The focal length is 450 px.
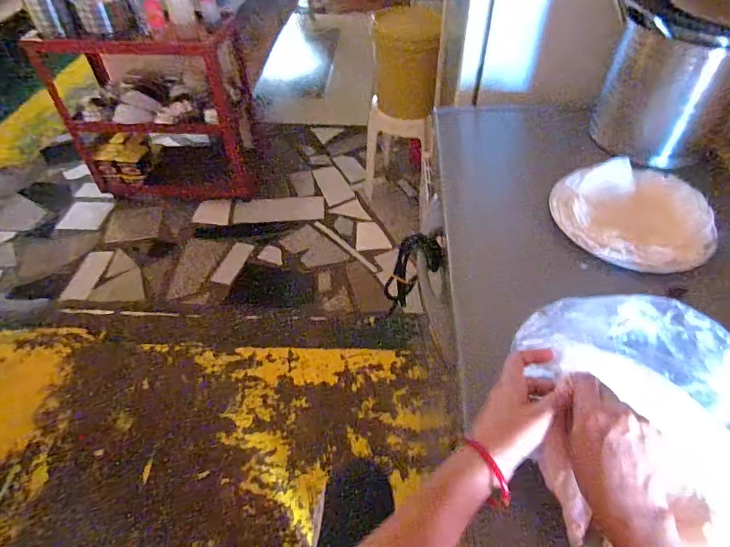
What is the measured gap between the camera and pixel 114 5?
1.610 meters

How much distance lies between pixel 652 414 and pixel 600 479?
128mm

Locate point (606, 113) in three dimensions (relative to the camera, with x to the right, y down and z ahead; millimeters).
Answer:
(456, -302, 826)

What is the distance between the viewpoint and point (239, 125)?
1.997 metres

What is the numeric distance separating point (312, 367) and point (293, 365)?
0.065 m

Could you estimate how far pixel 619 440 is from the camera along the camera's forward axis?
1.176ft

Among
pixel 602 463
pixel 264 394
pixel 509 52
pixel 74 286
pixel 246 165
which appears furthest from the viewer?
pixel 246 165

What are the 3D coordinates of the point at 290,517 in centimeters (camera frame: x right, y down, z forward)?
(-19.1, 63.2, 119.0)

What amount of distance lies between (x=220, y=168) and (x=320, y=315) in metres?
0.911

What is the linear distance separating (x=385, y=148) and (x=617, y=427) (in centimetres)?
189.0

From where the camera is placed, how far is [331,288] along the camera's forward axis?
1755 millimetres

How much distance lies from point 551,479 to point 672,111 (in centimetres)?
69.3

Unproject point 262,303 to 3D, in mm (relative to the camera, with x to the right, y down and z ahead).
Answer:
(-380, 114, 1722)

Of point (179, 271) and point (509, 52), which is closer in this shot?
point (509, 52)

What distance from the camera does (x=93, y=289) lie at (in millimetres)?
1845

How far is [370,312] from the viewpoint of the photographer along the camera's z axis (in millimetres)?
1628

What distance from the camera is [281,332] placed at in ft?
5.334

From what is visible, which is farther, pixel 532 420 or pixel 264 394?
pixel 264 394

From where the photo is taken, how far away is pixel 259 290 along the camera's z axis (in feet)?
5.765

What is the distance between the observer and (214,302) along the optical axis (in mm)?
1732

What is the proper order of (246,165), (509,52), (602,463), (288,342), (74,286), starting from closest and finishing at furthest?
(602,463) < (509,52) < (288,342) < (74,286) < (246,165)

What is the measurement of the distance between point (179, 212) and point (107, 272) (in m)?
0.391

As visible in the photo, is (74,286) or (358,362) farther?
(74,286)
